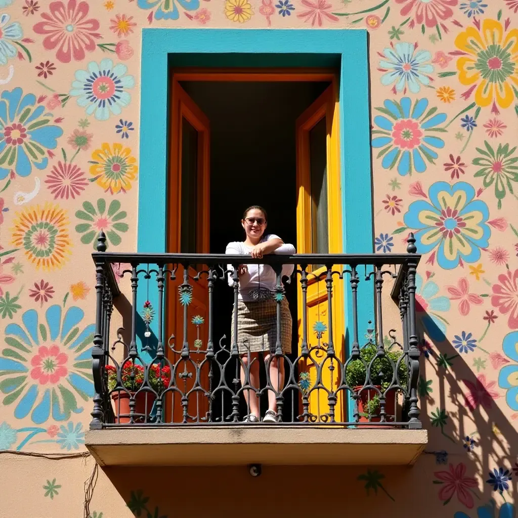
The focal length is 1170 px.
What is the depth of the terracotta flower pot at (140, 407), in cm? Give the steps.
Edge pixels: (110, 397), (155, 397)
Actual size ≈ 30.0 cm
Size in pixels = 155 − 110 = 45 px
Depth = focal length × actual size ÷ size in pixels = 1170 × 30.0 ÷ 45 = 780.0 cm
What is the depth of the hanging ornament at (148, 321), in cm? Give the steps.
Edge pixels: (149, 300), (145, 337)
Actual size ≈ 26.0 cm
Size in pixels = √((149 − 145)² + (337 − 300)²) = 37 px
Depth = focal length × actual size ÷ size in pixels = 1170 × 26.0 ÷ 37 = 822.2 cm
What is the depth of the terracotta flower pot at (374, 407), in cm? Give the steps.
Edge pixels: (357, 403), (396, 403)
Actual size ≈ 26.2 cm
Size in pixels = 396 − 357 = 39 px
Depth = focal length × actual size ÷ size in pixels = 1170 × 26.2 ÷ 39 = 786.0 cm
